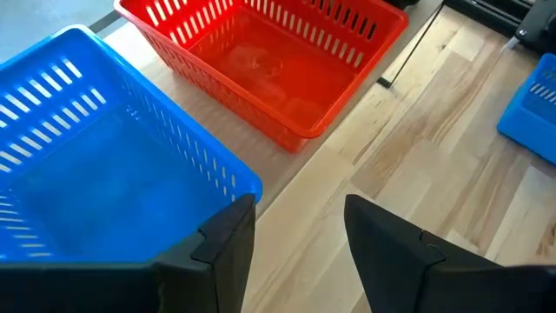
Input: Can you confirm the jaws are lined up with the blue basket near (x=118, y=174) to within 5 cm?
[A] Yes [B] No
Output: B
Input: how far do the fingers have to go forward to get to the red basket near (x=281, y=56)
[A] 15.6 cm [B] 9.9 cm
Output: A
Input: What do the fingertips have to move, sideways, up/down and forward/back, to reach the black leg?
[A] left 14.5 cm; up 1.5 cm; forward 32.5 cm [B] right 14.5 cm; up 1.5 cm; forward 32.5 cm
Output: B
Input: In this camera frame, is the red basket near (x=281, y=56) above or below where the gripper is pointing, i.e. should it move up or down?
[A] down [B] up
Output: B
